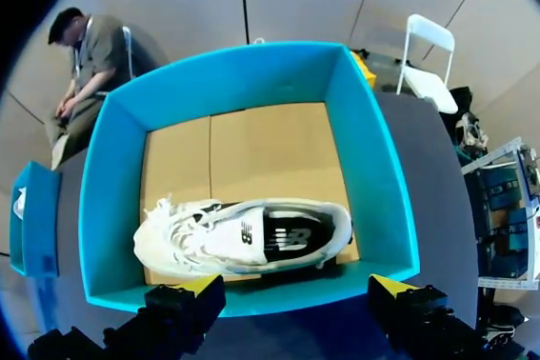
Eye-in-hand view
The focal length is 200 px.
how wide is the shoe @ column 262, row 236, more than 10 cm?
No.
